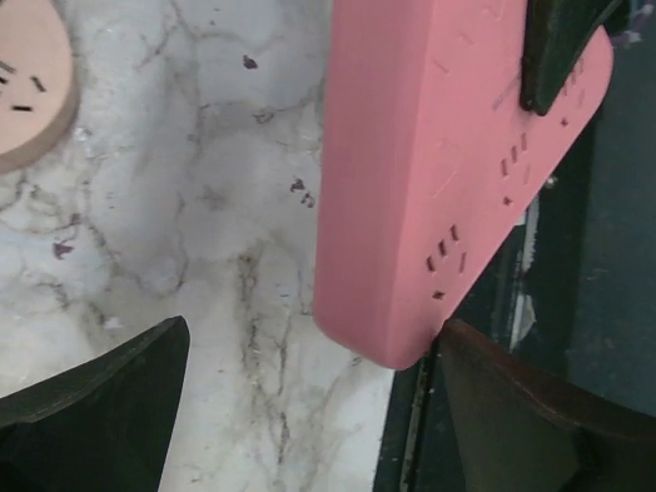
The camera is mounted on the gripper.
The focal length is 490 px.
The gap from the gripper tips to the round peach socket disc at (4,94) is around 0.187m.
Relative to the jaws, the side-to-side position of the pink square adapter cube at (436,159) is 0.032m to the right.
The forward distance from the fingertips along the gripper's axis to the pink square adapter cube at (436,159) is 0.018m.
